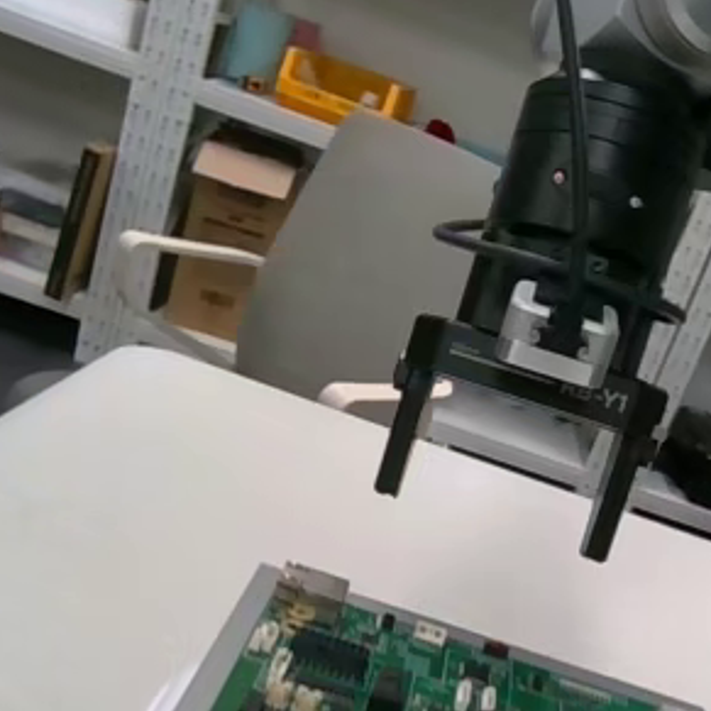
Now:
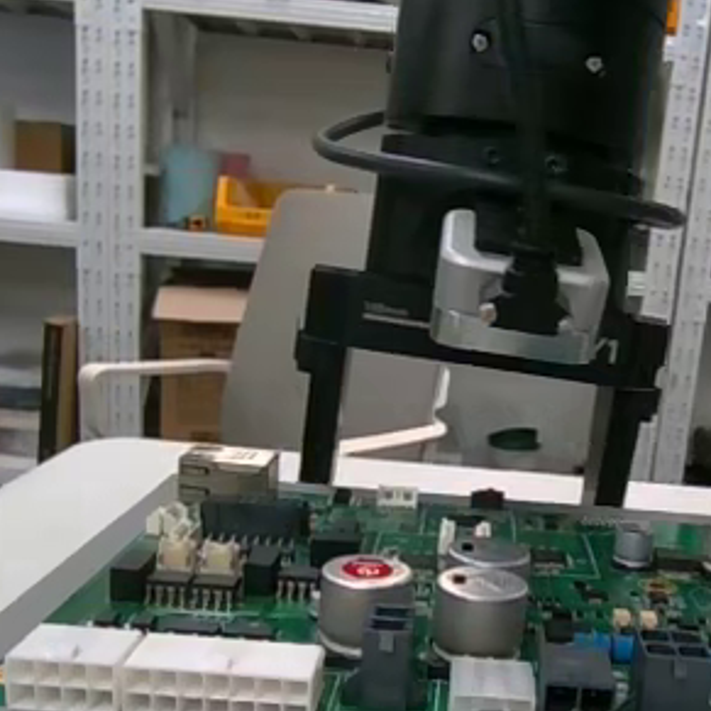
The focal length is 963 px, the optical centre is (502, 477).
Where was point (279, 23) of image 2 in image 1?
out of view
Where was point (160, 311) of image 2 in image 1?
[200, 166]
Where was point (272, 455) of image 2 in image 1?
[345, 582]
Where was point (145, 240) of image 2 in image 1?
[201, 91]
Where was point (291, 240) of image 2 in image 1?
[350, 159]
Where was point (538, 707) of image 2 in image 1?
out of view
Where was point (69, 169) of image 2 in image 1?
out of view
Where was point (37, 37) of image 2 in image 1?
out of view
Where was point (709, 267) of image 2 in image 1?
out of view
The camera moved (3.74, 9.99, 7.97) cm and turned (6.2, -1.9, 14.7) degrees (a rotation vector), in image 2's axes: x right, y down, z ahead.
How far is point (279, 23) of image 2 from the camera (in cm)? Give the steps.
In image 1: out of view, so can't triangulate
Estimated depth ≈ 228.6 cm
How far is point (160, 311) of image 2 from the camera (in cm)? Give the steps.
In image 1: (200, 166)
Lens distortion: small
Without the rotation = (200, 166) rotated by (-6.2, 1.9, -14.7) degrees = (188, 358)
Parallax in y = 358 − 311 = 47 px
Pixels from centre = 358 − 477 = -119 px
Depth = (focal length × move down − pixels from centre × move ahead) ÷ parallax = (963 × 9.99 − (-119) × 7.97) ÷ 47 = (9620.37 − (-948.43)) ÷ 47 = 10568.8 ÷ 47 = 224.9 cm
